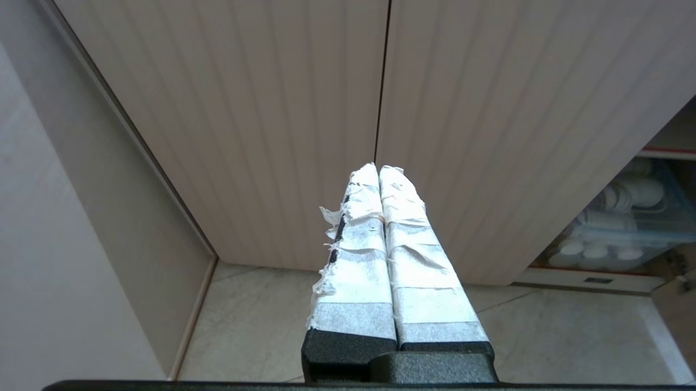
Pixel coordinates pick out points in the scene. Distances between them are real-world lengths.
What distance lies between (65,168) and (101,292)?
0.242m

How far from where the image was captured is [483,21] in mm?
419

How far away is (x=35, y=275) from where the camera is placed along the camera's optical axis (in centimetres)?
50.8

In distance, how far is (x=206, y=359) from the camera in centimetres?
95.2

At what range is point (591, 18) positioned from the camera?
0.406 meters

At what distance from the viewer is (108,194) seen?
64.4 cm

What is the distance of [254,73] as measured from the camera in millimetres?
512

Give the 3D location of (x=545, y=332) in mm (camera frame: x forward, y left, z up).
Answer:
(1004, -559, -372)

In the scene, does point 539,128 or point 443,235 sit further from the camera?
point 443,235

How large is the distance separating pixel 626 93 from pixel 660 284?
0.799m

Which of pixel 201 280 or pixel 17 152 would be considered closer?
pixel 17 152

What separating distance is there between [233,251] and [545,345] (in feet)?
2.983

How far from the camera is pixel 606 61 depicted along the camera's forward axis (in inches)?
17.60

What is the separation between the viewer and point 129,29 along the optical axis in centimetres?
47.4

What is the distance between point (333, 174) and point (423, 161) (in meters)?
0.170

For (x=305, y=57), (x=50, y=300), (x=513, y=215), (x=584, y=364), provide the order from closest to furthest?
1. (x=305, y=57)
2. (x=50, y=300)
3. (x=513, y=215)
4. (x=584, y=364)

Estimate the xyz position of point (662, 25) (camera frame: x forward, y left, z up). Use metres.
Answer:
(0.406, -0.360, 0.202)

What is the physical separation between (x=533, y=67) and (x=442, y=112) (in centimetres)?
13.1

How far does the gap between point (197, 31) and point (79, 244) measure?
0.404 metres

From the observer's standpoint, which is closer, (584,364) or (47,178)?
(47,178)

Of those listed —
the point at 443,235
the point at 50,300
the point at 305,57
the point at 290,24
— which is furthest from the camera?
the point at 443,235

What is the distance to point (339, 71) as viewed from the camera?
495mm

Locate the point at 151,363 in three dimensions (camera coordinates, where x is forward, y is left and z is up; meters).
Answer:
(0.826, 0.459, -0.379)
